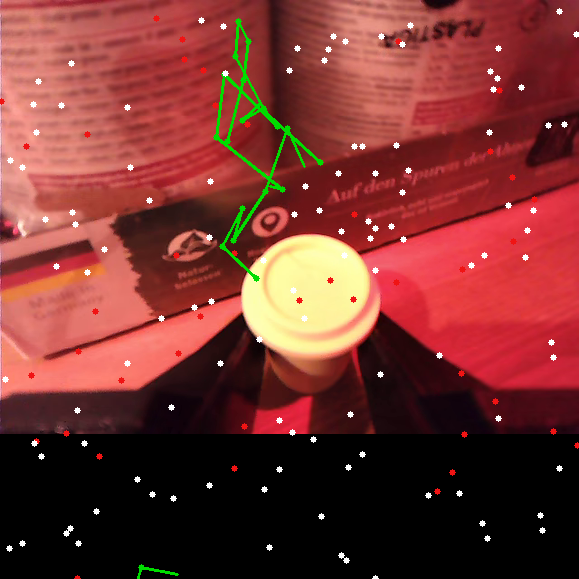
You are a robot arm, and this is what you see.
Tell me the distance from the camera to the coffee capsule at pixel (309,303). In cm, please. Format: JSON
{"value_cm": 9.3}
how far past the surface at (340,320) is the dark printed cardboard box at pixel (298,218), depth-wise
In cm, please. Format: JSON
{"value_cm": 5.2}
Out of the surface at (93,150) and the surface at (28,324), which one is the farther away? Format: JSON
{"value": "surface at (28,324)"}
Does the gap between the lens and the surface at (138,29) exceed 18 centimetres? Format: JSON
{"value": false}
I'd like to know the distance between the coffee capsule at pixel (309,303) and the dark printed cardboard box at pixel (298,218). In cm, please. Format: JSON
{"value_cm": 5.1}
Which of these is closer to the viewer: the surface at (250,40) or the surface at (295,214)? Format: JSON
{"value": "surface at (250,40)"}
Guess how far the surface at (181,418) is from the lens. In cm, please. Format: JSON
{"value_cm": 6.7}
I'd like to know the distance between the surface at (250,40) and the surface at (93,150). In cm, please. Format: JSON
{"value_cm": 5.2}
